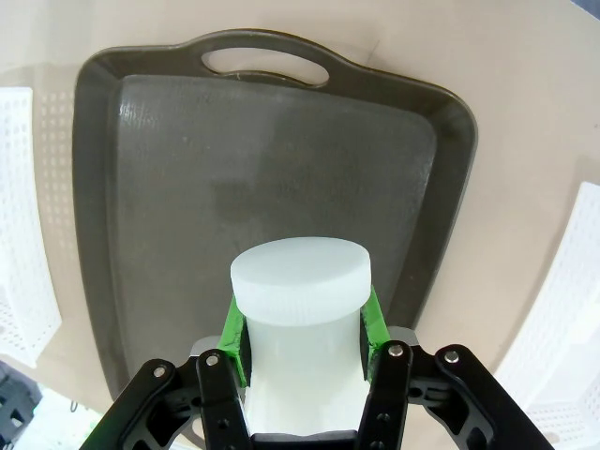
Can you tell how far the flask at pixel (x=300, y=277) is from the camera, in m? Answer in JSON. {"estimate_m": 0.118}
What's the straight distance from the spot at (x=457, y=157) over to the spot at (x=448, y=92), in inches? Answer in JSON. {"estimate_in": 1.7}
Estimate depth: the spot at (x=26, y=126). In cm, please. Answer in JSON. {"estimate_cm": 23.2}
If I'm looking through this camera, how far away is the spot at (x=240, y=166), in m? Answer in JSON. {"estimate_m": 0.236}
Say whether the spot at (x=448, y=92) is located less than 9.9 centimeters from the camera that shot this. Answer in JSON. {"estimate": false}
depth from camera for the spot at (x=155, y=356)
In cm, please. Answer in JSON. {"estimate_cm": 32.0}
